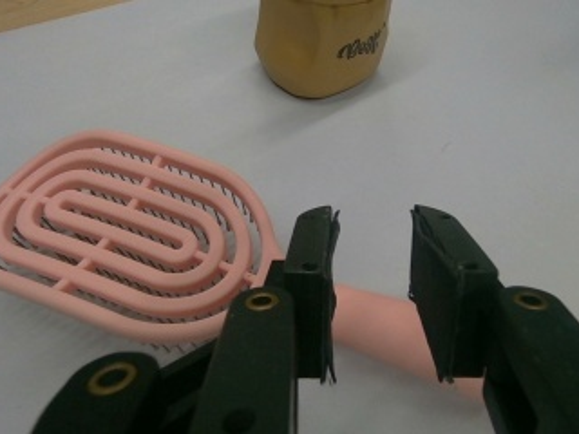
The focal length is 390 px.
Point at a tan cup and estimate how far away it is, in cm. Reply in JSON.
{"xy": [321, 37], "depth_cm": 21.6}
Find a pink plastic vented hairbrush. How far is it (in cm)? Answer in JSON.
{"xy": [120, 232], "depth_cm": 14.3}
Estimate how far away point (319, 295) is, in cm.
7.9
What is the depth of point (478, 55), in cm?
30.4
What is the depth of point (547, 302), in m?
0.069
